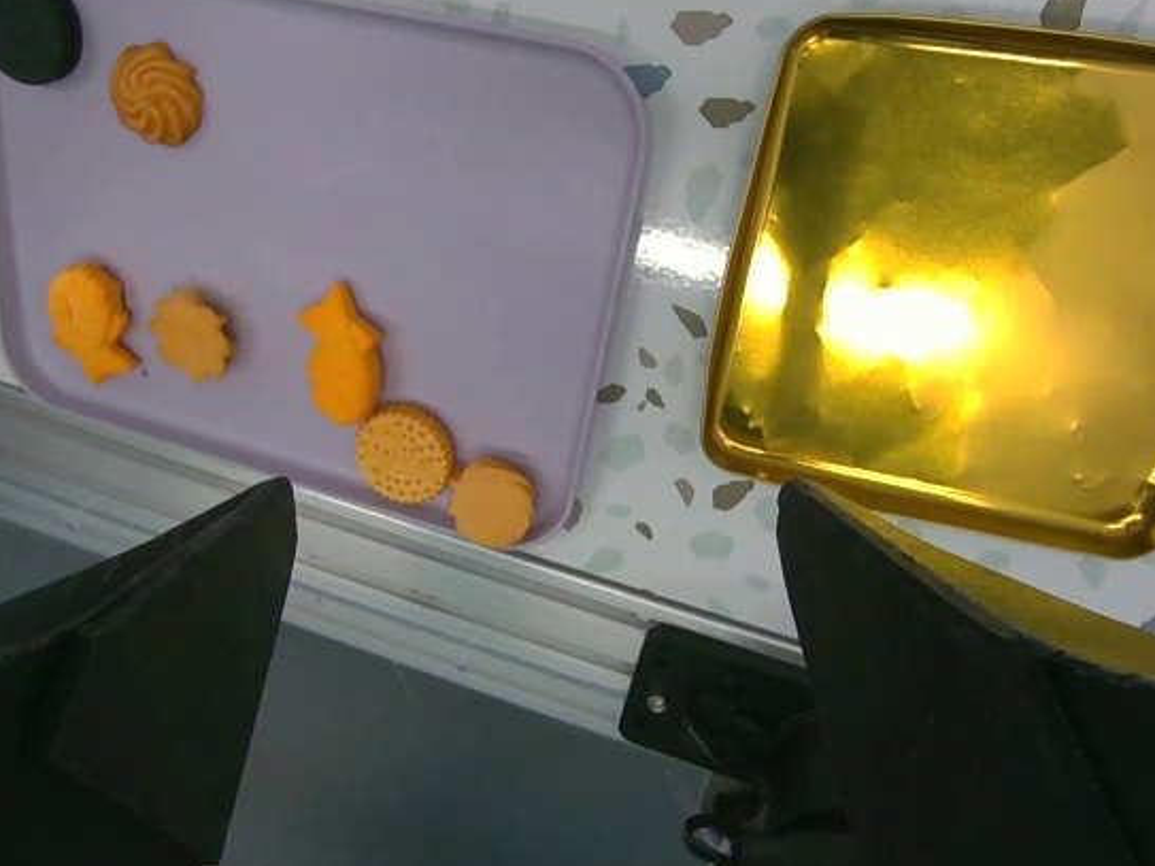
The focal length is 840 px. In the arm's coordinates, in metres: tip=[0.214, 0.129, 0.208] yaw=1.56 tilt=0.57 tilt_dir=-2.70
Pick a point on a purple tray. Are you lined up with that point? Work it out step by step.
Purple tray: pixel (483, 192)
Spot straight below the gripper: (677, 264)
Gap right in the image: about -0.078 m
Gap up in the image: about 0.025 m
Image right, in the arm's axes = (cos(yaw), sin(yaw)) = (cos(1.56), sin(1.56)) = (0.011, 1.000)
Image up, in the arm's axes = (-sin(yaw), cos(yaw)) = (-1.000, 0.011)
Move = gap right * image right + gap up * image up = -0.078 * (0.011, 1.000) + 0.025 * (-1.000, 0.011) = (-0.026, -0.078) m
Target = tip + move = (0.214, 0.129) + (-0.026, -0.078) = (0.188, 0.051) m
Distance to move = sqrt((-0.026)^2 + (-0.078)^2) = 0.082 m
Lined up (within 0.02 m)? 0.082 >= 0.02, so no
